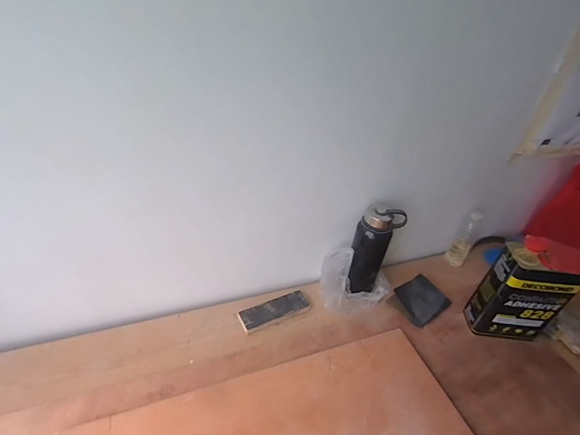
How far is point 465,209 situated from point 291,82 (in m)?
0.644

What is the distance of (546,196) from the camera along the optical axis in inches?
42.65

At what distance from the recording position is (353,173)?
1.075 metres

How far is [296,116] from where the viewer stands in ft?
3.211

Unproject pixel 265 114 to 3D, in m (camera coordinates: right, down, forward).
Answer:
(-0.064, -0.271, 0.963)

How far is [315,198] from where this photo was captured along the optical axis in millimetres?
1093

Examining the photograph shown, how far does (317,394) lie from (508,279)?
0.472 meters

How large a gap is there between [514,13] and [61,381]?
1.165m

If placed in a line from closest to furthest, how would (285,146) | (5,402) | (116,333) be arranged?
(5,402), (116,333), (285,146)

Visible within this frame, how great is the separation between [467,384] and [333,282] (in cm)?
37.0

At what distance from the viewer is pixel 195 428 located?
2.065ft

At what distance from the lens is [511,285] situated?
757mm

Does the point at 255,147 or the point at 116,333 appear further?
the point at 255,147

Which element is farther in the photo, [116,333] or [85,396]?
[116,333]

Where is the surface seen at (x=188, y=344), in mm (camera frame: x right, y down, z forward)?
(-227, 287, 793)

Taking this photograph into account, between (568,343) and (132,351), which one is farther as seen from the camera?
(568,343)

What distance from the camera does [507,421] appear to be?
2.355 feet

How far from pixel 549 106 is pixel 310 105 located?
57.6 centimetres

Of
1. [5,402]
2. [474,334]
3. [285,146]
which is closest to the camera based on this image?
[5,402]

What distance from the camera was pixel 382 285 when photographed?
0.917 m

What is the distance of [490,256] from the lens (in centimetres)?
113.8

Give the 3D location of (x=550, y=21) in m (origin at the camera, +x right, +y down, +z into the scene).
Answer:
(0.517, -0.387, 0.721)

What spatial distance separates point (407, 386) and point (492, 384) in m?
0.221
